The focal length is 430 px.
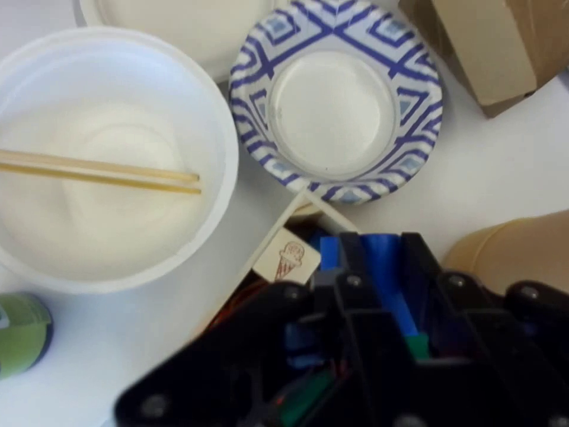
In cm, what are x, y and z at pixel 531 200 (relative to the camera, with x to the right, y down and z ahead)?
(20.4, -1.1, 35.2)

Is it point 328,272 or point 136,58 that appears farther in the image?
point 136,58

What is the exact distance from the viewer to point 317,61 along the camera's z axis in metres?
0.34

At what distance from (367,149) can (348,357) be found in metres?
0.26

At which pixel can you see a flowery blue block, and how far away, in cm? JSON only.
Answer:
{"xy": [380, 260], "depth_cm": 16.3}

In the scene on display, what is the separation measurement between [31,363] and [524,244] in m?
0.30

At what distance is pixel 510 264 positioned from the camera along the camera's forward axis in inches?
9.97

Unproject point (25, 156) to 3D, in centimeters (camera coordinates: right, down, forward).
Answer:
(-14.6, -3.2, 25.2)

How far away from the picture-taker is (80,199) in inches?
11.71

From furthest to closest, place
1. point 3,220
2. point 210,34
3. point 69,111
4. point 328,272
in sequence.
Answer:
point 210,34, point 69,111, point 3,220, point 328,272

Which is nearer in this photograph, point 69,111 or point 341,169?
point 69,111

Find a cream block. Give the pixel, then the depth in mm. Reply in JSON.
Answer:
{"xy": [287, 255], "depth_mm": 249}

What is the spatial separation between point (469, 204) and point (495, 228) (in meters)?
0.05

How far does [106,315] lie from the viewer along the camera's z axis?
0.30 metres

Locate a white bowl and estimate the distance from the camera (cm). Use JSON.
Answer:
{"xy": [95, 248], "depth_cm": 28.6}

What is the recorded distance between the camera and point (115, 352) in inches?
11.82

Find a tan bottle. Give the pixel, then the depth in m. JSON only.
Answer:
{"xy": [562, 255], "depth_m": 0.213}

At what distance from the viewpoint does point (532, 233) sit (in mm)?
247

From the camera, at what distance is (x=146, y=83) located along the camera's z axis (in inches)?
11.36

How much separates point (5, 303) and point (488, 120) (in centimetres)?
36.5

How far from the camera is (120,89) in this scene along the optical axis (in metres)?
0.29
